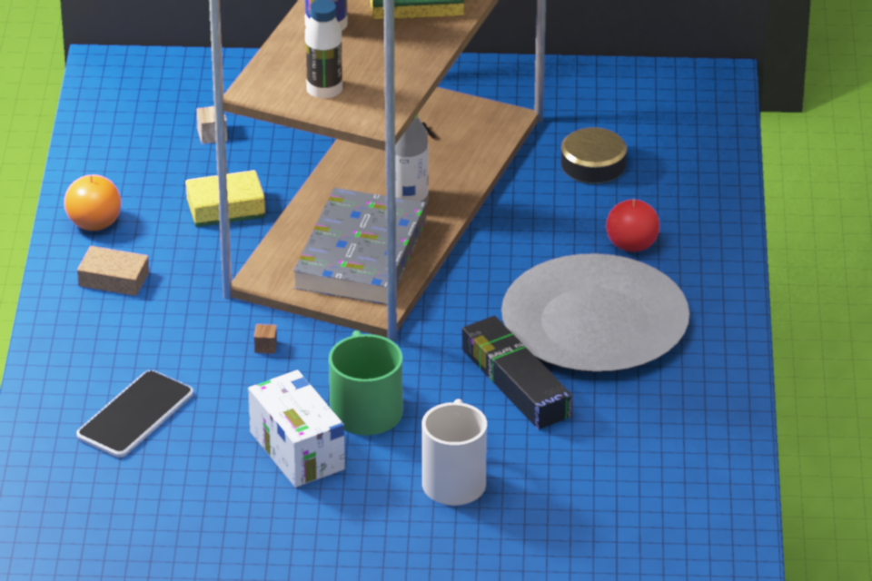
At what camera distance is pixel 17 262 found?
234.91 inches

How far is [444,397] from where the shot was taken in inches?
175.32

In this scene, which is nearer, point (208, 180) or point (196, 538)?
point (196, 538)

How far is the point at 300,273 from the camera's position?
4580 mm

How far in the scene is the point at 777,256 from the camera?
5.980 meters

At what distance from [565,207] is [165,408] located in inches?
25.16

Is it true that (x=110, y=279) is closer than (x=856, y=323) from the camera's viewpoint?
Yes

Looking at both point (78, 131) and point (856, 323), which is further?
point (856, 323)

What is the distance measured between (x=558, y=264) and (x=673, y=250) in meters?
0.158

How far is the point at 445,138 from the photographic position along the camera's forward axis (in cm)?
484.6

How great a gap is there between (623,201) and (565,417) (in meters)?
0.371

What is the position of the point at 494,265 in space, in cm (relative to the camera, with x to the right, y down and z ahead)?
(7.4, -3.1, 465.6)

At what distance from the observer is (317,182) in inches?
187.76

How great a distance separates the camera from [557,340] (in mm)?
4531

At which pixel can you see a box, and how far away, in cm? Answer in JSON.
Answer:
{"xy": [296, 428], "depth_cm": 429.9}

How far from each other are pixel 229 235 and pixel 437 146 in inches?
15.88

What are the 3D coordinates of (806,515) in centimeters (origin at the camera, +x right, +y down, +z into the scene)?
(55.0, 33.4, 548.8)

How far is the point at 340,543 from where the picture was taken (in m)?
4.248
